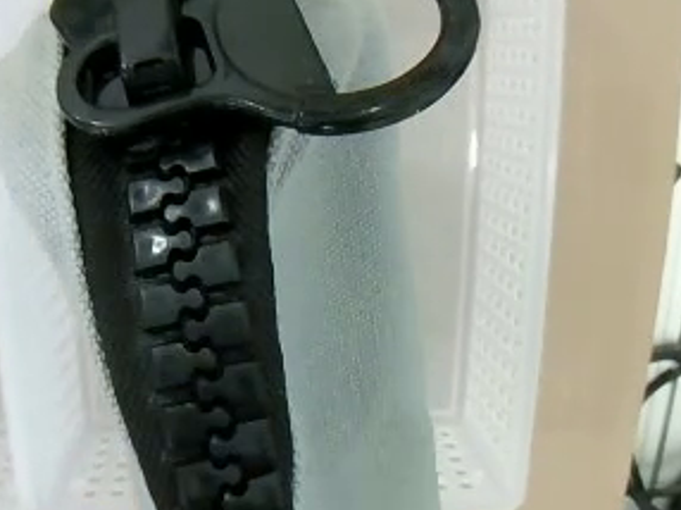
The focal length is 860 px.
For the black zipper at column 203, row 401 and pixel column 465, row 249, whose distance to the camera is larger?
pixel column 465, row 249
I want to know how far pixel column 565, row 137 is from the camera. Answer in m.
about 0.420m
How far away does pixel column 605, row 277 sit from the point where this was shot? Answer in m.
about 0.432m
